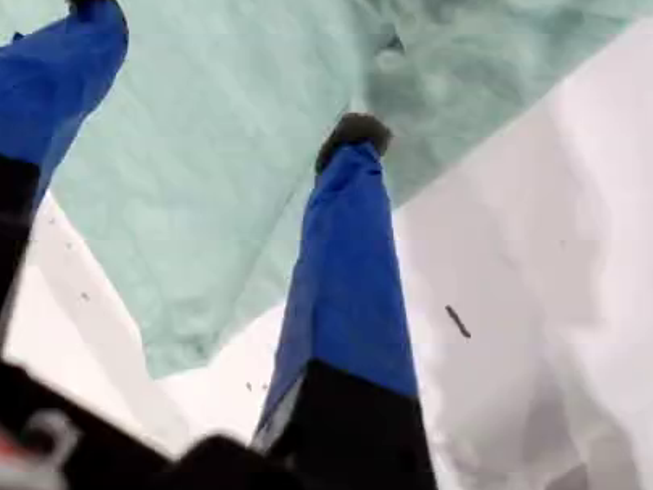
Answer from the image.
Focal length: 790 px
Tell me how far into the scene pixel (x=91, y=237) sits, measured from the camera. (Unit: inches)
14.8
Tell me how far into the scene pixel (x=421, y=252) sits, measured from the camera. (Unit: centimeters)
31.4
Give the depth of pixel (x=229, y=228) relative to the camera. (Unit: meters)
0.345
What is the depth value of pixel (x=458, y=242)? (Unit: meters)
0.306
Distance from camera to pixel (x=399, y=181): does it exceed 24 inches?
No.
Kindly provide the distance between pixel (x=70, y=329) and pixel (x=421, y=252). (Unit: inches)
7.9
